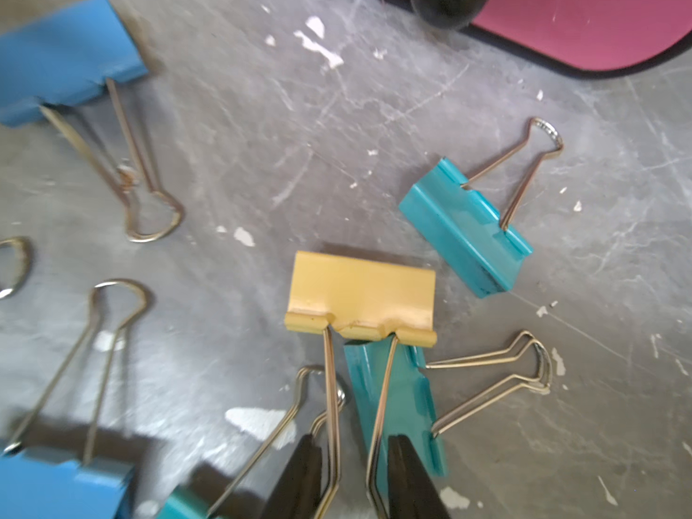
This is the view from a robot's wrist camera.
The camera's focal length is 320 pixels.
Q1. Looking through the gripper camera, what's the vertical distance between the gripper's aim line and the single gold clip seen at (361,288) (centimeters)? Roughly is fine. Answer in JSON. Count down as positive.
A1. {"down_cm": -3}

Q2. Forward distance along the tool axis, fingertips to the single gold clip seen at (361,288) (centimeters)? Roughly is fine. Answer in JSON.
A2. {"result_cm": 3}

